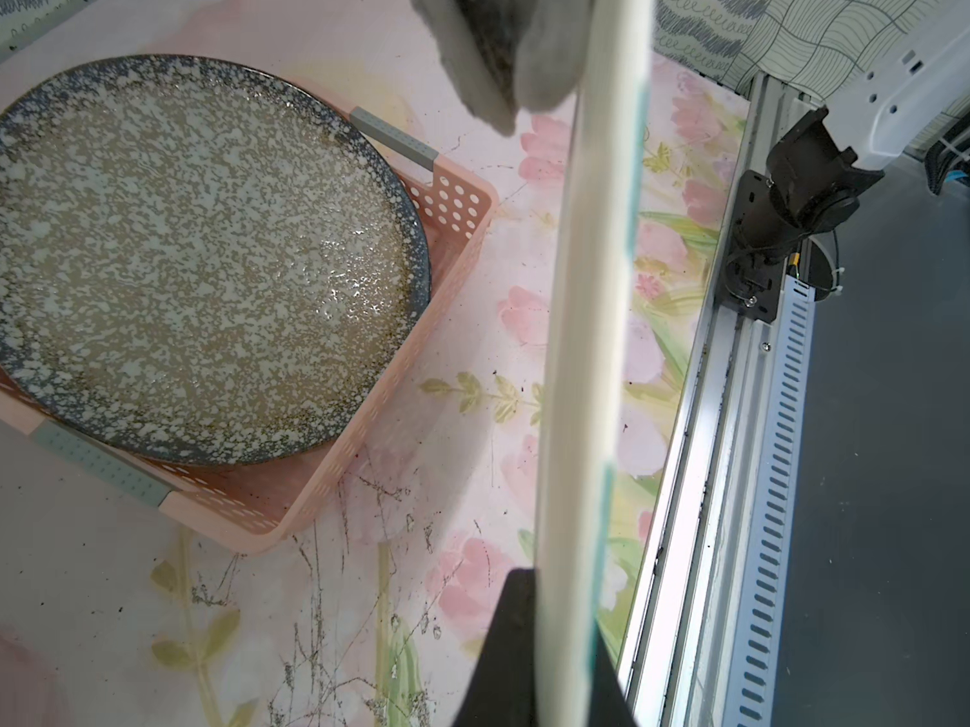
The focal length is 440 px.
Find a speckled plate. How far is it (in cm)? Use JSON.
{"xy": [195, 256], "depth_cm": 30.6}
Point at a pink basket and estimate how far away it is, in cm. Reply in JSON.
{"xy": [195, 495], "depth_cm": 25.6}
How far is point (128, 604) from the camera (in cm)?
28.4
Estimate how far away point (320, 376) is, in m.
0.34
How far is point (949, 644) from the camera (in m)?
0.39
